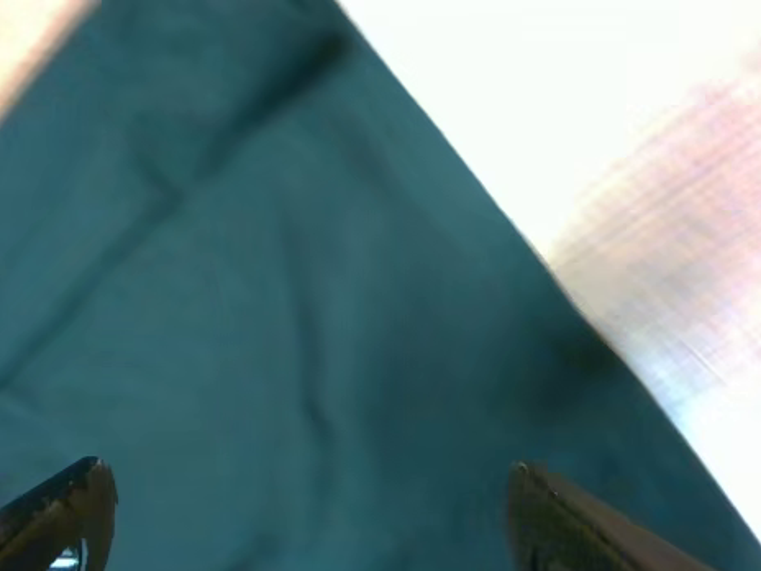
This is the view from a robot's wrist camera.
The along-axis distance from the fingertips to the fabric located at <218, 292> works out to 15.4 centimeters.
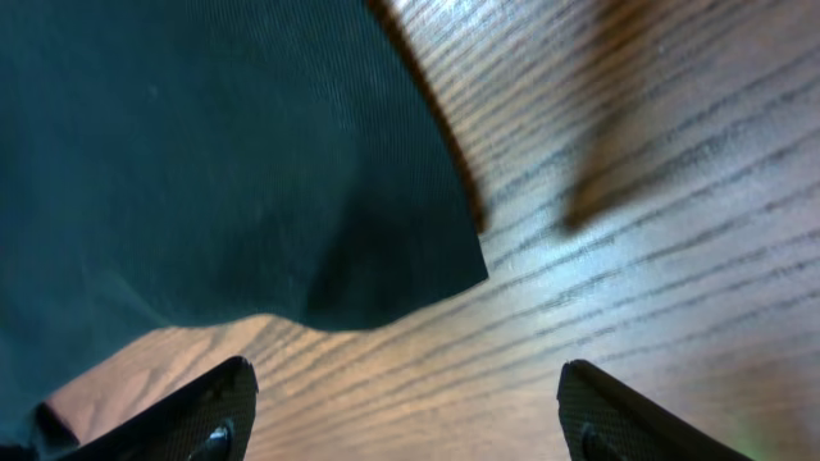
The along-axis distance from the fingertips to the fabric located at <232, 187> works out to 5.4 centimeters.
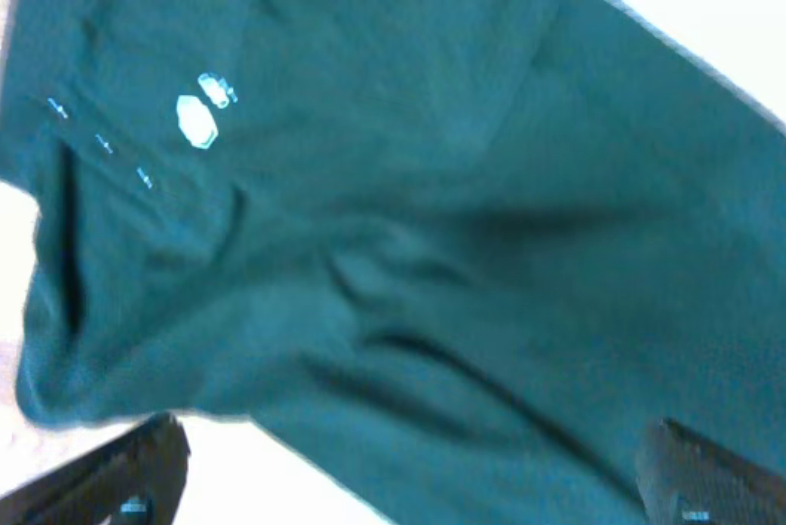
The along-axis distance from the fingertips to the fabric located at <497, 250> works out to 18.7 centimeters.
